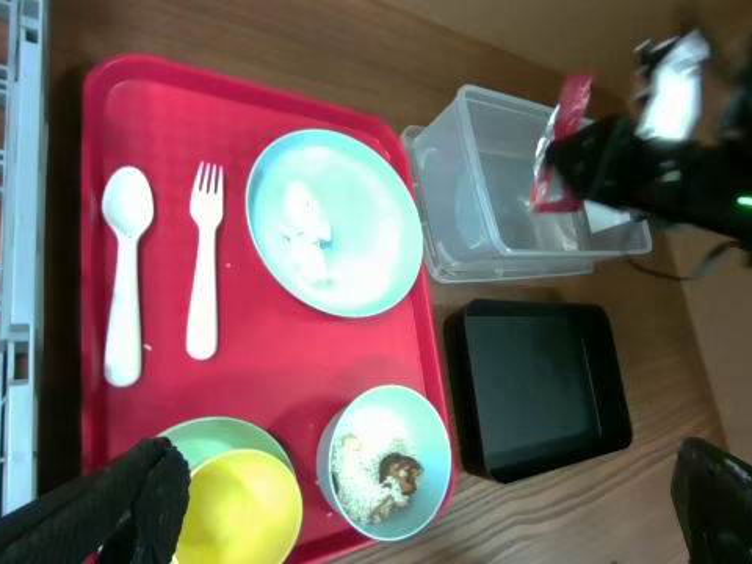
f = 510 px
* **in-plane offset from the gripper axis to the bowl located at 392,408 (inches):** left: 1.4 / down: 9.4
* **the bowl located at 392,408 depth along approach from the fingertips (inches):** 11.8
